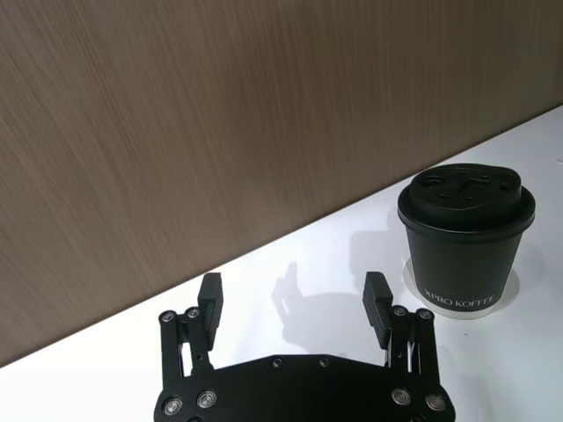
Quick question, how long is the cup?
11.6 cm.
